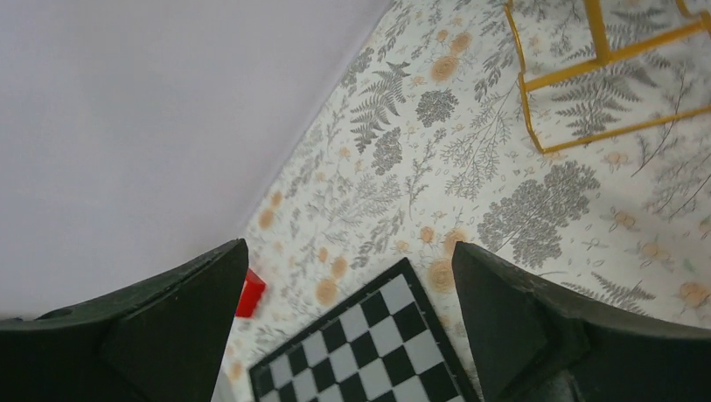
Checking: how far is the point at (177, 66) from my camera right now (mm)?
Somewhere near 522mm.
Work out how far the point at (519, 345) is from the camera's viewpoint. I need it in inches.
The point at (519, 345) sits about 3.6in away.
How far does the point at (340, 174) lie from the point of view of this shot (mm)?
I'd estimate 595mm.
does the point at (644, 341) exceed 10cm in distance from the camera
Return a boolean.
false
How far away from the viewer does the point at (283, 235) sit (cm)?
It's about 63.8cm away.
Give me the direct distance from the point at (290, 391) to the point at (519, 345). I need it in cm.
They're about 48.8cm apart.
